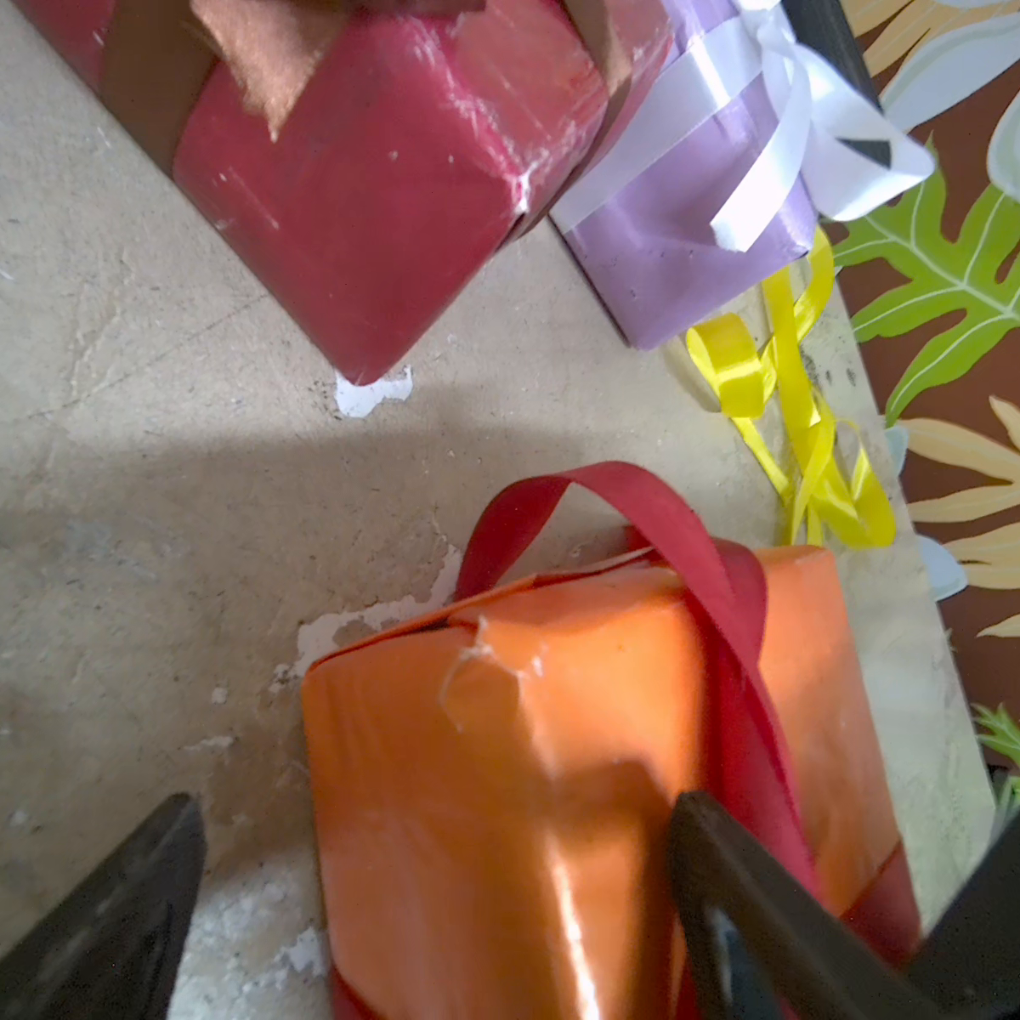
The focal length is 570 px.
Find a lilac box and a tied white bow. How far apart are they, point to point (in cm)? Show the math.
Lilac box: pixel (665, 278), depth ≈ 23.9 cm
Tied white bow: pixel (750, 48), depth ≈ 20.6 cm
Gap across the image ≈ 6.9 cm
Depth gap = 23.9 - 20.6 = 3.3 cm
Straight-line distance = sqrt(gap across the image^2 + depth gap^2) = sqrt(6.9^2 + 3.3^2) = 7.6 cm
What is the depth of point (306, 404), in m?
0.159
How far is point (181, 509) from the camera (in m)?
0.133
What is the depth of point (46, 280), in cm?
12.5
